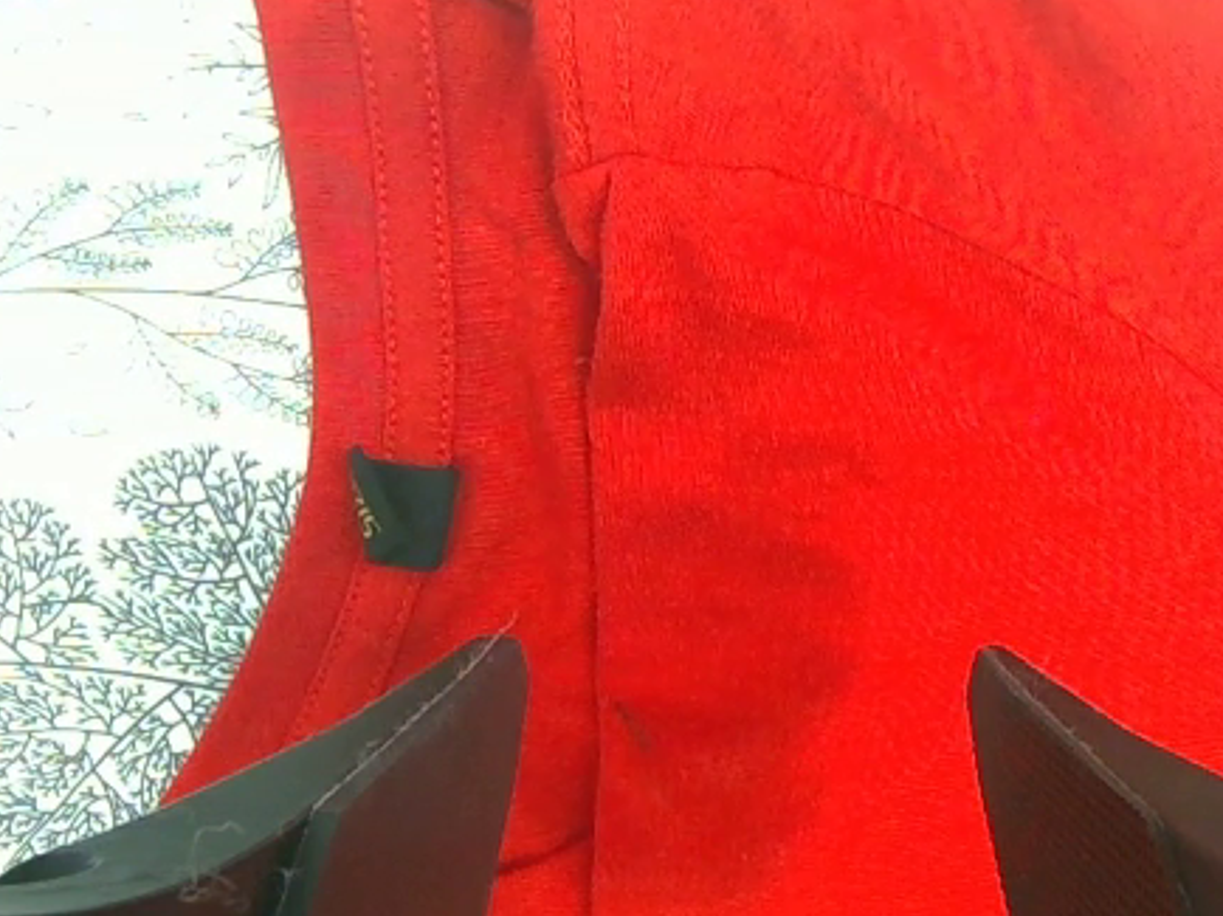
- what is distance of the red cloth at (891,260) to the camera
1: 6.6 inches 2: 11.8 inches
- 1
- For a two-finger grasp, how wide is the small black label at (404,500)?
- 0.6 inches
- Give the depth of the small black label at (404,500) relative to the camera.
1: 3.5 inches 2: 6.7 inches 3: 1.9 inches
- 2
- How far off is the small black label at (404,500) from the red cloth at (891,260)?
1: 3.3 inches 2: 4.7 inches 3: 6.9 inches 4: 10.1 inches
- 1
